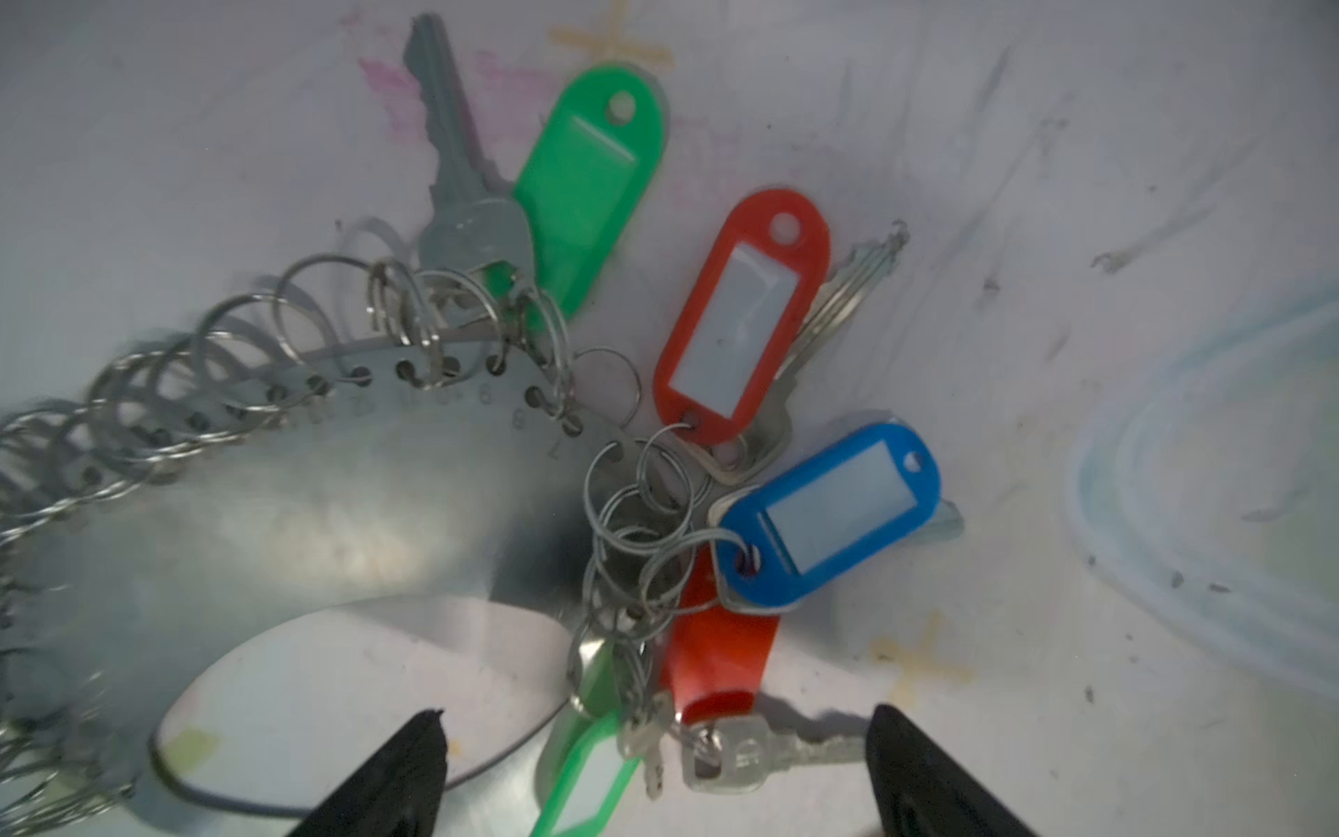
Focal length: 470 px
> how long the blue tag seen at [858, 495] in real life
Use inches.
1.9in.
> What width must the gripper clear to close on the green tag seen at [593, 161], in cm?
2.3cm.
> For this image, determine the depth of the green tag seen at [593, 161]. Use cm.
9.3cm.
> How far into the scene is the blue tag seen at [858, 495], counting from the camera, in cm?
9.8cm.
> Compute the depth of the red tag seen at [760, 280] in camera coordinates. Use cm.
9.5cm.
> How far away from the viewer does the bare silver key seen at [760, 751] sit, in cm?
10.9cm.
